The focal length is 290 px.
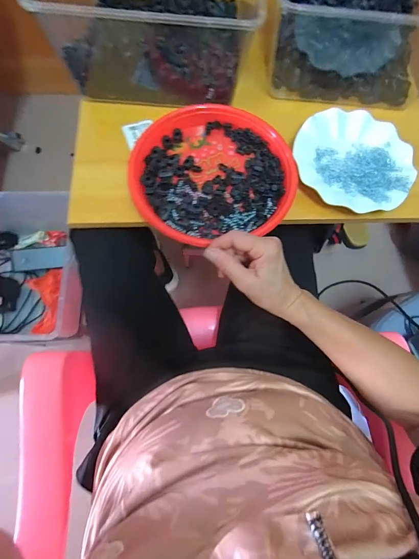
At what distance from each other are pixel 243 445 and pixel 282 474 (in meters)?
0.044

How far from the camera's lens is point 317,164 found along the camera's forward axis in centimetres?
46.1

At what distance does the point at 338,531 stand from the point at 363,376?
7.35 inches

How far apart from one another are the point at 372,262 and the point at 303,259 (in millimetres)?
571

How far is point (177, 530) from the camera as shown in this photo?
210 millimetres

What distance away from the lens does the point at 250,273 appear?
1.094ft

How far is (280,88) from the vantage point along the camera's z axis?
514mm

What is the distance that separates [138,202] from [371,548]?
410mm

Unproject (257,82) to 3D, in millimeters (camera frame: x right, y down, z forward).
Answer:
(90, -366, 542)

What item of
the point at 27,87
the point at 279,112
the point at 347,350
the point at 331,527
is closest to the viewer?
the point at 331,527

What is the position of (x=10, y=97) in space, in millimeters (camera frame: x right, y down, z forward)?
(-699, -640, 1028)

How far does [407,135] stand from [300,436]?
21.01 inches

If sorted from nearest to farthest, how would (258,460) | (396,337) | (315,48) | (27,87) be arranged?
(258,460), (396,337), (315,48), (27,87)

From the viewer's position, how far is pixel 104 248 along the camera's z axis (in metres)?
0.468

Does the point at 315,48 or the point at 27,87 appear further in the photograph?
the point at 27,87

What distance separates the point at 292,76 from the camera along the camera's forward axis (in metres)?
0.499

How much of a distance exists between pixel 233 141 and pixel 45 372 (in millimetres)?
428

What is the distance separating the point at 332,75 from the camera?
19.66 inches

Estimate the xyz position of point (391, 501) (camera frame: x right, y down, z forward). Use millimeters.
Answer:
(127, 155, 205)

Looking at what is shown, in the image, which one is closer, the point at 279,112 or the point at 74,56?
the point at 74,56

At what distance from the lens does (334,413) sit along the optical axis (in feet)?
1.098

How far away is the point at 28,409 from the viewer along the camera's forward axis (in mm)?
345

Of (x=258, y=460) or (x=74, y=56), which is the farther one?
(x=74, y=56)
